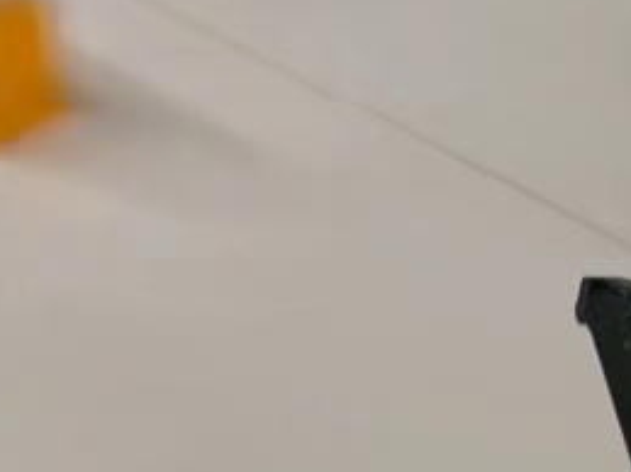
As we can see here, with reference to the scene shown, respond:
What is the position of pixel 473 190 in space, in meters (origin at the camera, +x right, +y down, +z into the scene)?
(0.059, -0.017, 0.380)

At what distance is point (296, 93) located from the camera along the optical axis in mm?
444

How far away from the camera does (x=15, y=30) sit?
38.5 centimetres

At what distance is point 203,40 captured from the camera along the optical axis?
0.488m

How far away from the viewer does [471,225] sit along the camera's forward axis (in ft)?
1.191

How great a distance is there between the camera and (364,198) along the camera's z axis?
379 mm

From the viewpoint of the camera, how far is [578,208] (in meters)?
0.370

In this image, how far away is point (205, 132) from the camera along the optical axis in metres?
0.422

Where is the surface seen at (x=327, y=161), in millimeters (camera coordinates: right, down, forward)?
(4, -30, 399)

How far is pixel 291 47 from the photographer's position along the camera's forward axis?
478mm

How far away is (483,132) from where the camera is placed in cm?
41.1

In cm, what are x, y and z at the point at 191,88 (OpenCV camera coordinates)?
(-5.9, -7.0, 45.3)
